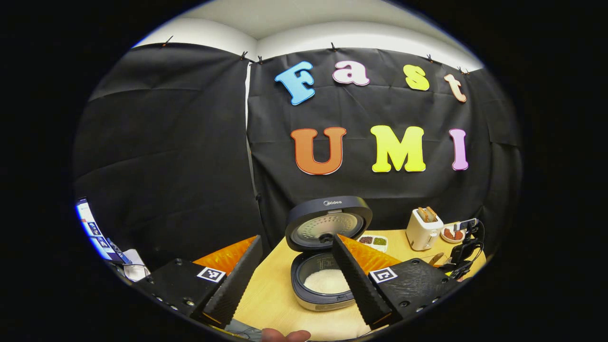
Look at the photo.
<question>Which sits further from the lens, pixel (277, 99) or the toaster at (424, 229)?</question>
<answer>pixel (277, 99)</answer>
<question>Which sits further from the lens, pixel (337, 223) or pixel (319, 80)?</question>
<answer>pixel (319, 80)</answer>
<question>Which sits further from the lens, pixel (206, 234) or pixel (204, 267)?</question>
<answer>pixel (206, 234)</answer>
<question>What's the z-distance of pixel (375, 75) from the camera, in centimeters?</question>
<answer>67.8 centimetres</answer>
